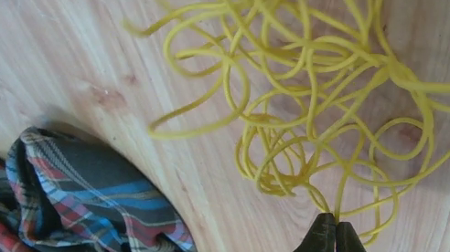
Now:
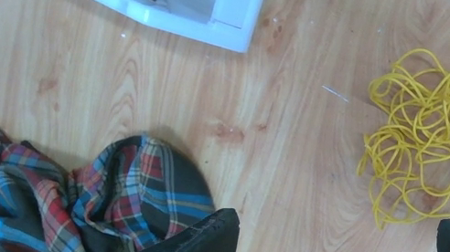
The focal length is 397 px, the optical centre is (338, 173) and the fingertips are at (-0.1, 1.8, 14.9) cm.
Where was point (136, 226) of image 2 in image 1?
[97, 225]
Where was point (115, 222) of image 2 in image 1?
[71, 228]
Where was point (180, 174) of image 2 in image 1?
[85, 167]
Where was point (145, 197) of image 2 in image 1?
[76, 199]
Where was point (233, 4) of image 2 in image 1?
out of view
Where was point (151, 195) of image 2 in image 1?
[77, 197]
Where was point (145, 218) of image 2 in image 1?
[100, 215]
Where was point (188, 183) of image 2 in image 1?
[105, 174]
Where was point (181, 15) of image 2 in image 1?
out of view
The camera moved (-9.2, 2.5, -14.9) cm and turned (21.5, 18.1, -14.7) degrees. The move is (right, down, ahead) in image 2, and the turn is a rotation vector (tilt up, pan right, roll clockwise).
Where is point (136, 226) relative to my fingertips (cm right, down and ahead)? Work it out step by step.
In image 1: (97, 225)
Lens distortion: small
Without the rotation = (97, 225) rotated by (-21.5, -18.1, 14.7) degrees = (-207, 321)
Parallax in x = -207 - 136 = -343 px
Pixels from centre = -207 - 338 = -545 px
Depth = (focal length * move right - pixels from centre * move ahead) / parallax = (397 * (-9.2) - (-545) * (-14.9)) / (-343) = (-3652.4 - 8120.5) / (-343) = -11772.9 / (-343) = 34.3 cm
Right of the camera = (x - centre x) * depth / focal length = (136 - 338) * 34.3 / 397 = -17.5 cm
Down from the camera = (y - centre y) * depth / focal length = (226 - 173) * 34.3 / 397 = 4.6 cm
Offset = (right, down, depth) - fingertips = (-17.5, 4.6, 34.3) - (-0.1, 1.8, 14.9) = (-17.4, 2.8, 19.4) cm
Between the fingers? no
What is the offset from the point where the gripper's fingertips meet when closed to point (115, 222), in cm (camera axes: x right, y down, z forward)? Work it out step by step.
In image 1: (71, 228)
Lens distortion: small
Without the rotation = (71, 228) rotated by (-21.5, -18.1, 14.7) degrees = (-260, 317)
Parallax in x = -260 - 115 = -375 px
Pixels from centre = -260 - 338 = -598 px
Depth = (focal length * move right - pixels from centre * move ahead) / parallax = (397 * (-9.2) - (-598) * (-14.9)) / (-375) = (-3652.4 - 8910.2) / (-375) = -12562.6 / (-375) = 33.5 cm
Right of the camera ≈ -19.0 cm
Down from the camera ≈ 4.2 cm
Offset = (right, down, depth) - fingertips = (-19.0, 4.2, 33.5) - (-0.1, 1.8, 14.9) = (-18.9, 2.4, 18.6) cm
Between the fingers? no
